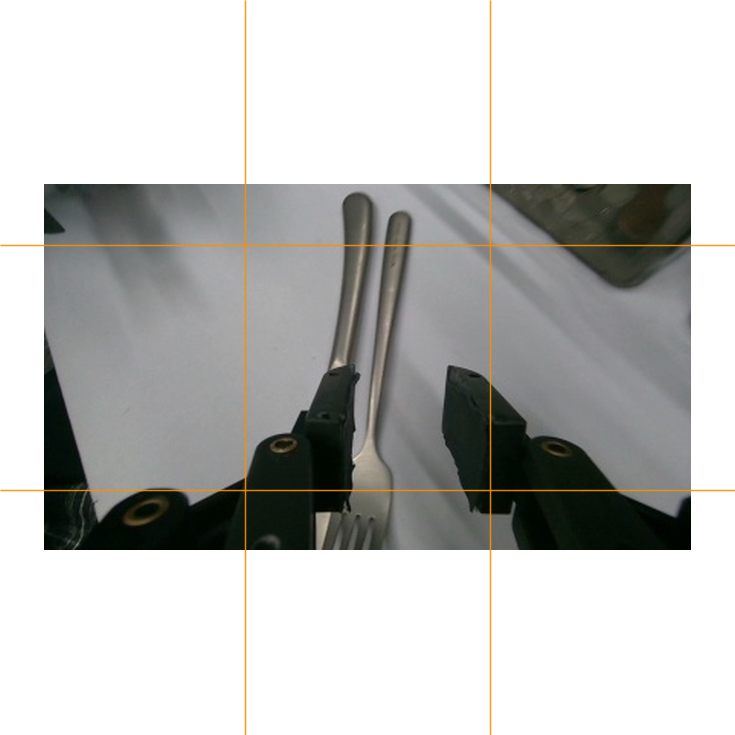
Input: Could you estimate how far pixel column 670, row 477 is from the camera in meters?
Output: Approx. 0.12 meters
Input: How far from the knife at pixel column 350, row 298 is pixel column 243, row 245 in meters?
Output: Approx. 0.09 meters
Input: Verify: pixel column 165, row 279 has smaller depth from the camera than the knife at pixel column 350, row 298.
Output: No
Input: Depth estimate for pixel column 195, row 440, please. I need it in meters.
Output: Approx. 0.16 meters
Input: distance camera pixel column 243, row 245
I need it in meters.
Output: Approx. 0.20 meters
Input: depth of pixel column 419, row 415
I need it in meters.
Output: Approx. 0.15 meters
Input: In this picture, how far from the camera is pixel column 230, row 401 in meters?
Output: Approx. 0.17 meters
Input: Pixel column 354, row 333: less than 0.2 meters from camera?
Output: Yes
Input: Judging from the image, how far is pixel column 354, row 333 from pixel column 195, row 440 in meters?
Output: Approx. 0.10 meters
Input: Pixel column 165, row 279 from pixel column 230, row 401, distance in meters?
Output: Approx. 0.10 meters
